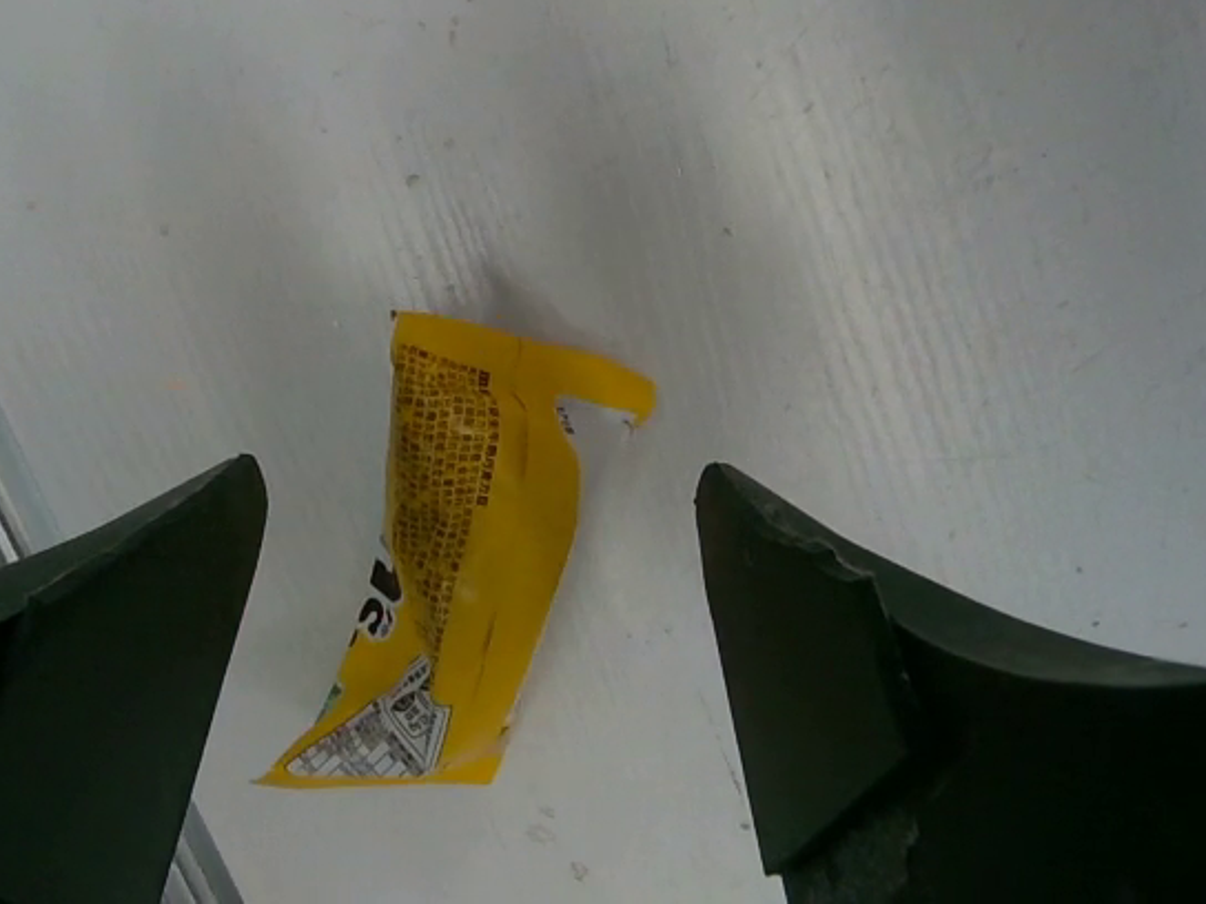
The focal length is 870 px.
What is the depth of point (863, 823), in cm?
7.9
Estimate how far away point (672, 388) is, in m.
0.201
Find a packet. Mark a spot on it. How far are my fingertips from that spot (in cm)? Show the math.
Where the fingertips would meet: at (478, 482), depth ≈ 14.9 cm
Packet: at (506, 422), depth ≈ 17.2 cm
Ahead = object depth - fingertip depth = 17.2 - 14.9 = 2.3 cm
Right of the fingertips ≈ 0.5 cm
Down from the fingertips ≈ -0.9 cm
Straight-line distance = √(ahead² + right² + down²) = √(2.3² + 0.5² + (-0.9)²) = 2.5 cm
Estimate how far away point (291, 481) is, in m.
0.225
